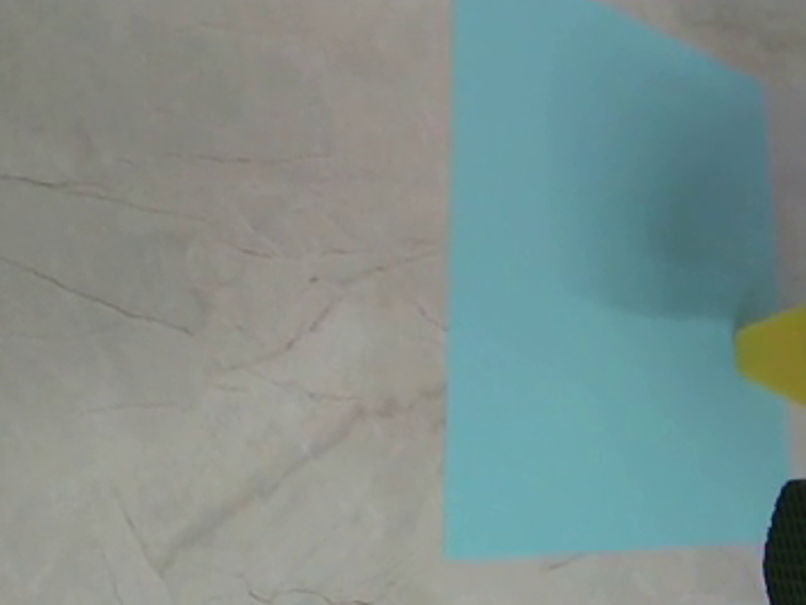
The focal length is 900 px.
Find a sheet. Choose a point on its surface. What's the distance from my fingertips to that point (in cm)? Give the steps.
Where the fingertips would meet: pixel (328, 527), depth ≈ 9.3 cm
Sheet: pixel (608, 300), depth ≈ 30.4 cm
Forward = object depth − fingertip depth = 30.4 − 9.3 = 21.1 cm
Right of the fingertips ≈ 9.7 cm
Down from the fingertips ≈ 0.3 cm
Total distance = √(forward² + right² + down²) = √(21.1² + 9.7² + 0.3²) = 23.2 cm
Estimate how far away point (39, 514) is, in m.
0.180
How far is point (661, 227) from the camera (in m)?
0.330
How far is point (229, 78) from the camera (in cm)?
22.7
